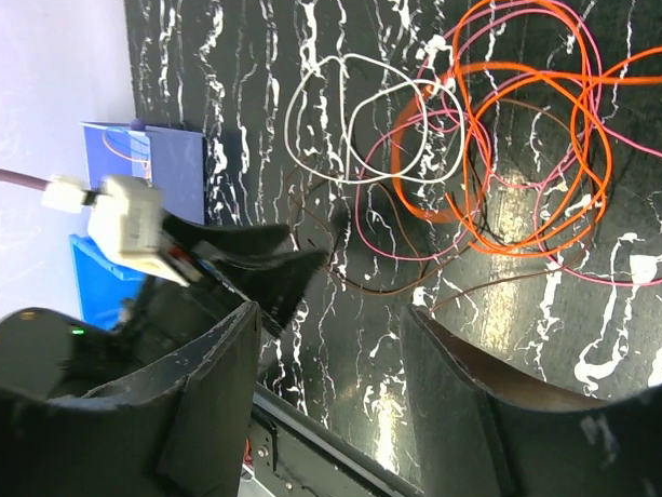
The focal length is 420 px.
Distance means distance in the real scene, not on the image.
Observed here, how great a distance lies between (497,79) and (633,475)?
11.30 inches

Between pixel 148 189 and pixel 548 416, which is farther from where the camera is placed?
pixel 148 189

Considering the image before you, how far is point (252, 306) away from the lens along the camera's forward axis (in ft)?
0.460

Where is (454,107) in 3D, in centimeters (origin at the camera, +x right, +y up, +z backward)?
(8.8, 10.1, -30.4)

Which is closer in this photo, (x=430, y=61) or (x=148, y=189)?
(x=148, y=189)

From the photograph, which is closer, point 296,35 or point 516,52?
point 516,52

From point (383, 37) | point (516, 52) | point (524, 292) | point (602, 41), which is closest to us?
point (602, 41)

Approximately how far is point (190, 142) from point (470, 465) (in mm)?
526

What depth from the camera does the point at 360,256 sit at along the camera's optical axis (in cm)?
39.2

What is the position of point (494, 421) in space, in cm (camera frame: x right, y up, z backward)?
(2.5, -2.6, -6.3)

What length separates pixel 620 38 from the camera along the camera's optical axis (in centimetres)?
23.0

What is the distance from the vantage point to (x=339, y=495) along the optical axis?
1.567 ft

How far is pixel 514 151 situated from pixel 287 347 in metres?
0.333

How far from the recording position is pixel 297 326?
1.568ft

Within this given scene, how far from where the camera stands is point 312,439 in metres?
0.502

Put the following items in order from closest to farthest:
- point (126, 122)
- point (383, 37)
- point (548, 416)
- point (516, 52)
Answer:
1. point (548, 416)
2. point (516, 52)
3. point (383, 37)
4. point (126, 122)

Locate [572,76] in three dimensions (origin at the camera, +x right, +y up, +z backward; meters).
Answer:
(0.144, 0.102, -0.249)

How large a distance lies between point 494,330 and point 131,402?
294 mm

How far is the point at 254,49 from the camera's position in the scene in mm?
442

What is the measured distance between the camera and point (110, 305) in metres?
0.707

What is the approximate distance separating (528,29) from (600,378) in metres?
0.226

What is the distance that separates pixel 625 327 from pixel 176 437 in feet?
0.904

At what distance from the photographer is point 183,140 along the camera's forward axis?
0.521m
